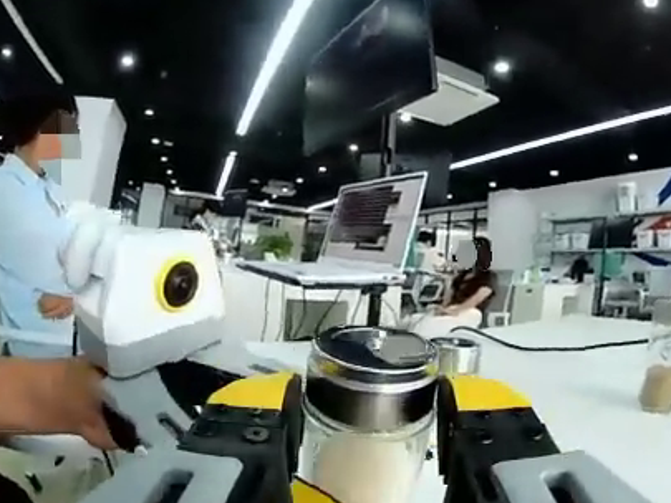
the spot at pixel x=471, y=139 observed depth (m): 4.6
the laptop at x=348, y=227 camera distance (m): 0.9
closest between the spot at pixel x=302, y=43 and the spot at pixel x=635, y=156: spot at pixel x=302, y=43
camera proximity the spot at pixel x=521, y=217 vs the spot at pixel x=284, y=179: spot at pixel x=521, y=217
